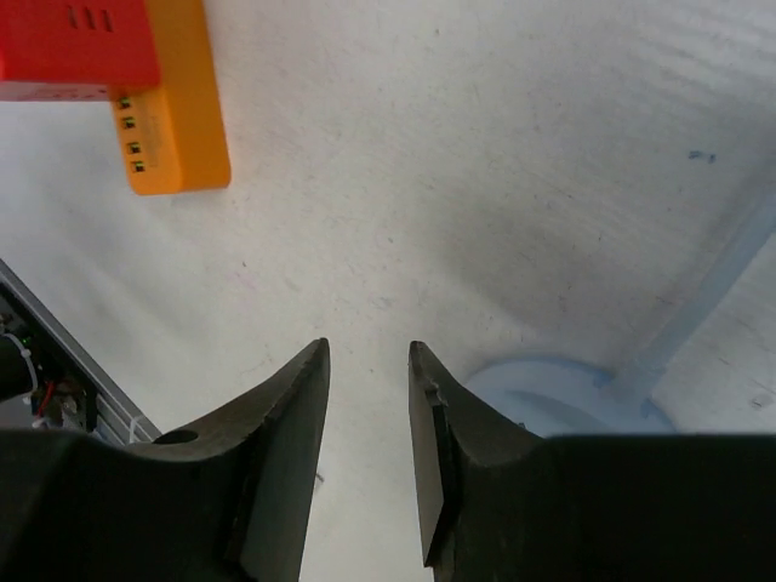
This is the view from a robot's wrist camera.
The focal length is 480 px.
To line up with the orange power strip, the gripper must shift left.
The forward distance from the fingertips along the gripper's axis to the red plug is 10 centimetres.
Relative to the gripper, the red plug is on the left.
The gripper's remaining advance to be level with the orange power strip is 12 centimetres.
